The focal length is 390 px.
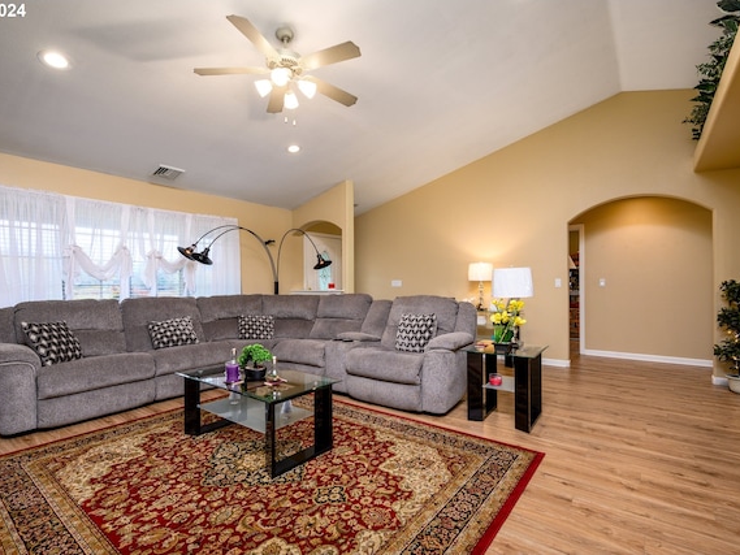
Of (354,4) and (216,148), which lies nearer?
(354,4)

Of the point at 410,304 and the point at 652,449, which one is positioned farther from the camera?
the point at 410,304

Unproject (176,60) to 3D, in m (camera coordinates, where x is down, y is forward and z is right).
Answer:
(-1.60, 2.89, -1.42)

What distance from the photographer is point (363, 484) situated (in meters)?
2.12

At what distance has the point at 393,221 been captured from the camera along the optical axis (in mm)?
6544

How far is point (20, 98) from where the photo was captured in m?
3.01

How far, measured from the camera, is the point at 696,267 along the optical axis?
4.99m

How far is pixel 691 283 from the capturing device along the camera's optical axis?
503cm

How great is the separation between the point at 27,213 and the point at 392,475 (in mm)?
4114

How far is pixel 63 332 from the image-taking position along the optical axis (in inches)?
136

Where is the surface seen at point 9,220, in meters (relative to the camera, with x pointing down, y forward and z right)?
(-0.53, 3.66, -3.31)

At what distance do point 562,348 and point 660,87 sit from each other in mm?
3313

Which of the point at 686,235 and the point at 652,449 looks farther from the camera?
the point at 686,235

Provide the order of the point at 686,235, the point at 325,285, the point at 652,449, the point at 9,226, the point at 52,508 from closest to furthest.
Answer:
the point at 52,508 → the point at 652,449 → the point at 9,226 → the point at 686,235 → the point at 325,285

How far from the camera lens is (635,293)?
546cm

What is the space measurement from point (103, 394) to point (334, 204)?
3552 mm

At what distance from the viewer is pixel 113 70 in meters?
2.89

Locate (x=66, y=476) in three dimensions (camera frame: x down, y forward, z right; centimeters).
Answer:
(115, 229, -175)

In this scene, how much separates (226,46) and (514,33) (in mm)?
2326

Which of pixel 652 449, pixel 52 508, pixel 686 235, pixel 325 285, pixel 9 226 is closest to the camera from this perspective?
pixel 52 508

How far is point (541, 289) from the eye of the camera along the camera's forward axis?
515cm

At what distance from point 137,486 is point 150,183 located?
12.0ft

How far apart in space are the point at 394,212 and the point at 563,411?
4.15 metres
